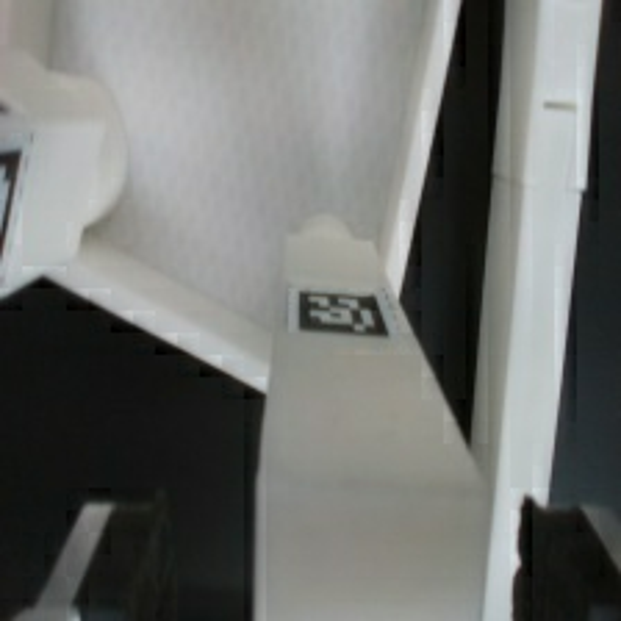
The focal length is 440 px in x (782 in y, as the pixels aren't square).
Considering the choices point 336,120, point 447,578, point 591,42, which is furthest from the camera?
point 336,120

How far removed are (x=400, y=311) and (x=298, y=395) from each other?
4.2 cm

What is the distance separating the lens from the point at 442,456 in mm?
64

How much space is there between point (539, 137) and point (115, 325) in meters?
0.174

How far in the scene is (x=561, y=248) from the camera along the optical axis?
0.155m

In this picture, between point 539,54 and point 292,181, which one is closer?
point 539,54

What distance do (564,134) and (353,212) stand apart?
0.077 m

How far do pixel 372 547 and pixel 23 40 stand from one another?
0.184 meters

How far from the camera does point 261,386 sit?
0.547 ft

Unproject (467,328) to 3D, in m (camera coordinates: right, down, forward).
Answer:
(0.066, 0.006, 0.190)

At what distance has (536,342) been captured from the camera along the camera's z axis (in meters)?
0.160

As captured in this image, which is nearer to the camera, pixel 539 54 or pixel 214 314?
pixel 539 54

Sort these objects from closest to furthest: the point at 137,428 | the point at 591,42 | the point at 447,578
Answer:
the point at 447,578 < the point at 591,42 < the point at 137,428

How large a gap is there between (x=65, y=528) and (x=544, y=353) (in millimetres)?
212

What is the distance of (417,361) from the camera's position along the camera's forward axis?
87 mm

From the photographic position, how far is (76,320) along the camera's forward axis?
19.2 cm

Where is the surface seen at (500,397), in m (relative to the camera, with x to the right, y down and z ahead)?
(0.070, 0.020, 0.167)

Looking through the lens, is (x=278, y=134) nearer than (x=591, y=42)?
No

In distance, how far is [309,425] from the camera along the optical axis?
0.068 m

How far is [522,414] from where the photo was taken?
0.539ft

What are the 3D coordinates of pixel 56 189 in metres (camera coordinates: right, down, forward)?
(-0.085, -0.021, 0.144)

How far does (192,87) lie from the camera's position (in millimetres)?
177
